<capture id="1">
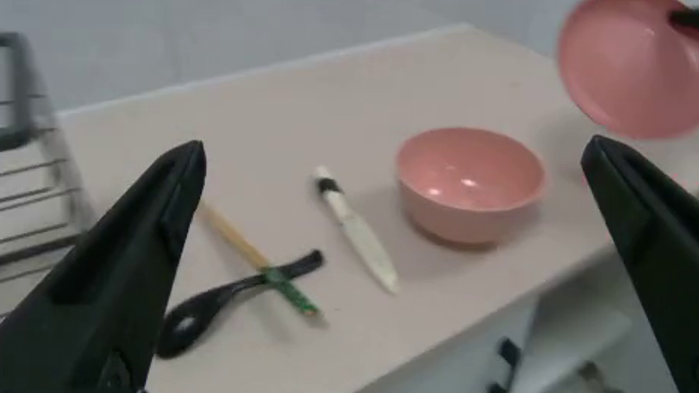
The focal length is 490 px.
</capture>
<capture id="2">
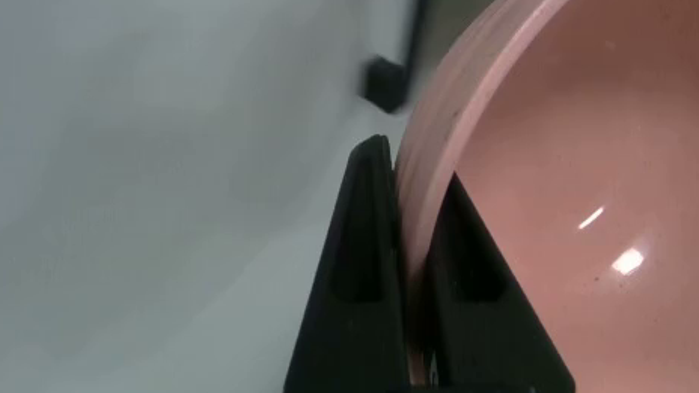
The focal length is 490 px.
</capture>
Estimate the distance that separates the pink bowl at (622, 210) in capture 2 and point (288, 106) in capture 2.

Best guess: 0.121 m.

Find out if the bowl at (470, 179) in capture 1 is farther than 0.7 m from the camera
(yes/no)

No.

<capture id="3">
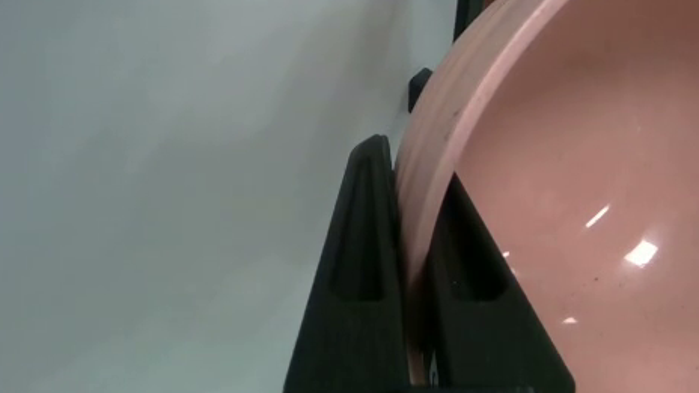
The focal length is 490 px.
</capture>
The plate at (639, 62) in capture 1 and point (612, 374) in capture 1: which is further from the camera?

Point (612, 374) in capture 1 is the farther one.

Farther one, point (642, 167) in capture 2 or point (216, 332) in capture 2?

Point (216, 332) in capture 2, I'd say.

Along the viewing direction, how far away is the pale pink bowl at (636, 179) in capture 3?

I'd say 0.162 m.

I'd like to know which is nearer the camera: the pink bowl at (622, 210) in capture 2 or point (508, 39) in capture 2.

That's point (508, 39) in capture 2.

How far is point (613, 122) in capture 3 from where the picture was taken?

Point (613, 122) in capture 3 sits about 0.151 m away.

